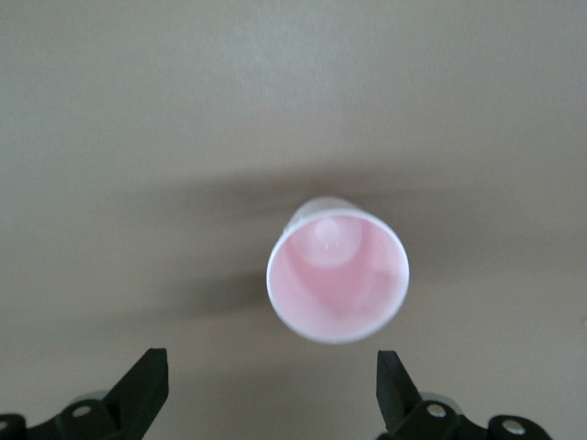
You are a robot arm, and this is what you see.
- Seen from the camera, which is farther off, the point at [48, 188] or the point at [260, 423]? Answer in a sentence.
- From the camera's viewpoint, the farther of the point at [48, 188] and the point at [260, 423] is the point at [260, 423].
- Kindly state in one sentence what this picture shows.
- The picture shows a single pink cup on a plain, light-coloured surface, viewed from above with two black gripper fingers at the lower edge.
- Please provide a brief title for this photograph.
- Pink Cup Before a Gripper
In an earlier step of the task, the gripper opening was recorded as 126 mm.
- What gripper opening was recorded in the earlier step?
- 126 mm
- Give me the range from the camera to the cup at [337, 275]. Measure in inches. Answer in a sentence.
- The z-distance from the camera to the cup at [337, 275] is 10 inches.
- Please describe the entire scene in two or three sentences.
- A cup with a pink interior and a pale rim stands on a plain, beige-grey surface, with soft shadows around it. Two black gripper fingers with visible metallic fasteners extend into view from the lower left and lower right. No other distinct objects are evident on the surface.
